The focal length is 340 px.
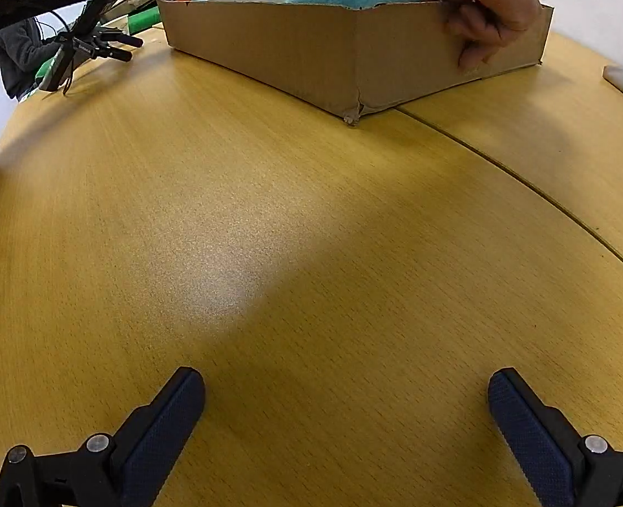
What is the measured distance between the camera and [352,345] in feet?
0.42

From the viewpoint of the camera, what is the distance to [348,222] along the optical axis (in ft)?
0.55

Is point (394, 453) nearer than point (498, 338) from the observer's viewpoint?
Yes

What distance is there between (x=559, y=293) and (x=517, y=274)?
0.03 meters

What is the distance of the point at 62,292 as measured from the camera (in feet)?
0.52

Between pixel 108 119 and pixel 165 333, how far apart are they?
11.02 inches

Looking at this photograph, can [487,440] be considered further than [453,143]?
No

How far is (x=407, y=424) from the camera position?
106 mm

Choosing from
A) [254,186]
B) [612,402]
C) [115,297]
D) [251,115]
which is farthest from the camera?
[251,115]

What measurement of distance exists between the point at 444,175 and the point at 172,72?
0.35 metres

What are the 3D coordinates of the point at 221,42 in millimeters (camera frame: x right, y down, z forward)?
(-98, -217, 299)

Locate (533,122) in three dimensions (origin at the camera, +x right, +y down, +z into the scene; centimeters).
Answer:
(18.4, -11.5, 23.1)

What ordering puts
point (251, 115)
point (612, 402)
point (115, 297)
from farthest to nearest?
point (251, 115) > point (115, 297) > point (612, 402)

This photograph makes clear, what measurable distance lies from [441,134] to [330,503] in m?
0.23

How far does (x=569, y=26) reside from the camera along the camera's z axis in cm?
54.0

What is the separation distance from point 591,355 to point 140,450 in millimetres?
173

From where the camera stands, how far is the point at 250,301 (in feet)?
0.47

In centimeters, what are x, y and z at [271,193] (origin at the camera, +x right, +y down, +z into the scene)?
(-2.3, -3.3, 18.7)

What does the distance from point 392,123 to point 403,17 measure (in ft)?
0.26

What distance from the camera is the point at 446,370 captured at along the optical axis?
0.384 feet

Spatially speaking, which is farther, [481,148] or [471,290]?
[481,148]

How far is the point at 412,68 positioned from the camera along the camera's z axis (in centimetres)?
21.8

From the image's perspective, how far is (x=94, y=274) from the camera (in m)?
0.16
